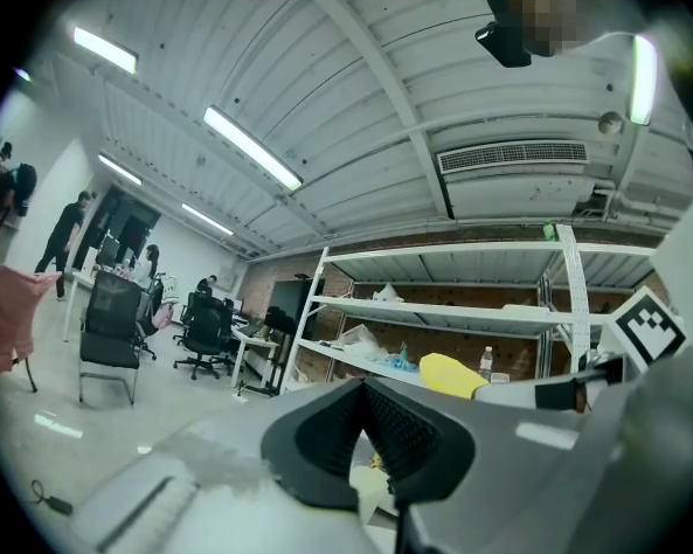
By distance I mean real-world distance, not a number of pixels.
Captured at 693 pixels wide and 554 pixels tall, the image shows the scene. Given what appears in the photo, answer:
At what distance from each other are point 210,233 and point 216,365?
3362 mm

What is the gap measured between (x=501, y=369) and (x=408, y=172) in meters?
1.98

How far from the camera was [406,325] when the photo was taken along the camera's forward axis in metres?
1.57

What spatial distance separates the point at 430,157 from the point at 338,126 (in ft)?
2.85

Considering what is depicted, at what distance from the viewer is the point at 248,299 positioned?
13.335 ft

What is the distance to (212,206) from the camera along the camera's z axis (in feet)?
10.18

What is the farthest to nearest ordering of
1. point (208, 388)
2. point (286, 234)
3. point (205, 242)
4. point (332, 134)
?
point (205, 242) > point (286, 234) > point (208, 388) > point (332, 134)

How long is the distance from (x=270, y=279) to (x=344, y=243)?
6.666 ft

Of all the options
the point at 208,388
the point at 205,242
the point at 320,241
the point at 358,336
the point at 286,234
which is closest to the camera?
the point at 358,336

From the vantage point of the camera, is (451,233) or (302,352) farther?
(302,352)

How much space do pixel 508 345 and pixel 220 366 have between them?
3.74m

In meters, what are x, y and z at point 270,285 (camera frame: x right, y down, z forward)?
(-1.609, 0.175, 3.584)

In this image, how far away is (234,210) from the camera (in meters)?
3.13

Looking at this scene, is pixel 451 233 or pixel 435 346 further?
pixel 451 233

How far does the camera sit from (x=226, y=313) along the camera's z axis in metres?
2.47

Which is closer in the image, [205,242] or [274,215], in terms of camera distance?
[274,215]

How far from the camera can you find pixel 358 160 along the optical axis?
5.477ft

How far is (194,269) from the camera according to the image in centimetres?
385.9

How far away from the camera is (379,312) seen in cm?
145.9

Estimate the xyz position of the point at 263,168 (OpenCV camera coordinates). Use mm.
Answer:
(-1099, -1433, 2037)

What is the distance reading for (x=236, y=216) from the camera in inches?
130.40

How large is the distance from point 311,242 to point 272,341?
5.837 feet

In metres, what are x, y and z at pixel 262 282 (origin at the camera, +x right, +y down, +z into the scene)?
(-1.969, 0.109, 3.926)
